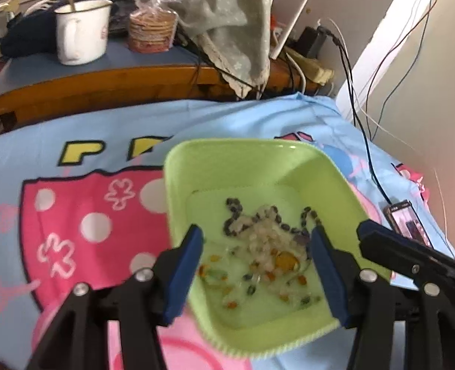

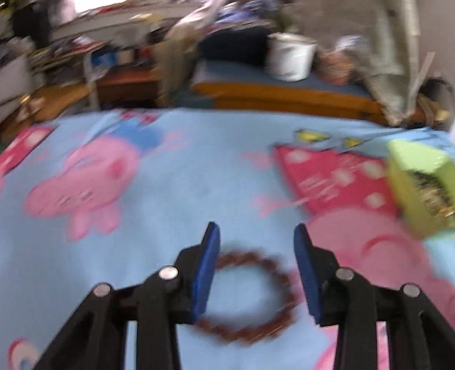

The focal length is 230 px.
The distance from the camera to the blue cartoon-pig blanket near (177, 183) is 0.256 meters.
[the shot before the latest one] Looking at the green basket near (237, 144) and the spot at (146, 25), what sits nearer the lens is the green basket near (237, 144).
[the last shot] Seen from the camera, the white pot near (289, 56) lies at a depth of 0.369 meters.
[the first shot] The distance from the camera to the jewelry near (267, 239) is 0.198 meters.
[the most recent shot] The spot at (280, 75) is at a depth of 0.411 meters.
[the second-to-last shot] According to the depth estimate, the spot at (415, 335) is 0.043 meters from the camera.
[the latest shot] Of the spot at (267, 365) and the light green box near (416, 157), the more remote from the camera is the light green box near (416, 157).
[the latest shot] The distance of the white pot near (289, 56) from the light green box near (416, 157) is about 0.289 meters.
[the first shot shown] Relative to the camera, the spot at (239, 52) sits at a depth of 0.321 meters.
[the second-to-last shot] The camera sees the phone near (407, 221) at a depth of 0.261 meters.
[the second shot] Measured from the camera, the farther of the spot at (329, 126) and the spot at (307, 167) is the spot at (329, 126).
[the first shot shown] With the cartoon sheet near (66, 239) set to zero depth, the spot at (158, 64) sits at 0.141 meters.
